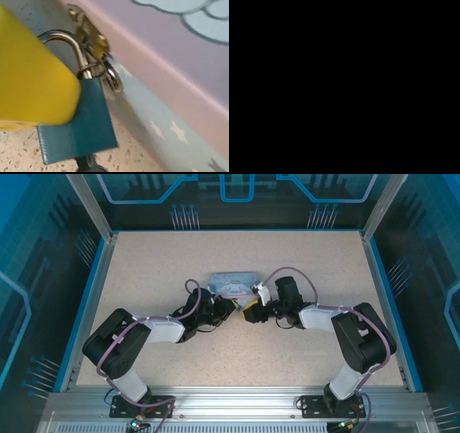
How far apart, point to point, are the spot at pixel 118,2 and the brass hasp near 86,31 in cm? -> 1.8 centimeters
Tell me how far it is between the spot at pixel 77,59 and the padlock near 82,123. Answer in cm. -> 2.3 centimeters
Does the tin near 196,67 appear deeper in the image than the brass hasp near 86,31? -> no
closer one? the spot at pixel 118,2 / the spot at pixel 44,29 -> the spot at pixel 118,2
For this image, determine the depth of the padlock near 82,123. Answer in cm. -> 9.9 centimeters
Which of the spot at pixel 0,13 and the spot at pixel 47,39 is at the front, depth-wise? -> the spot at pixel 0,13
